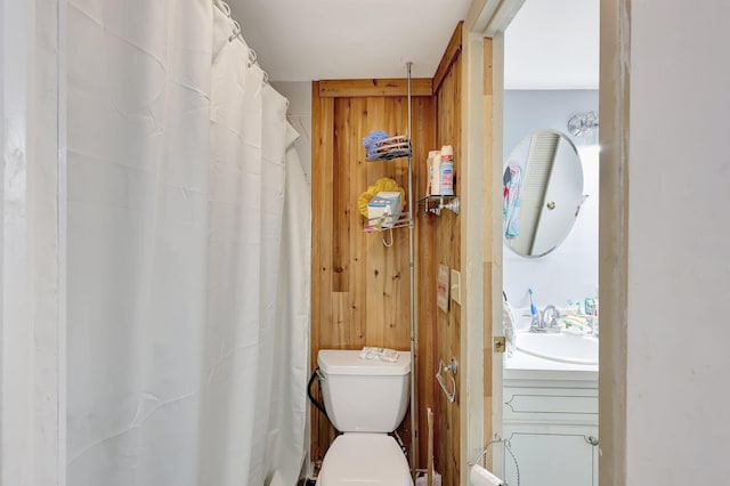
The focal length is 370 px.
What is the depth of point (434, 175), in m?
1.610
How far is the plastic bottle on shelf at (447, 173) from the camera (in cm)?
153.2
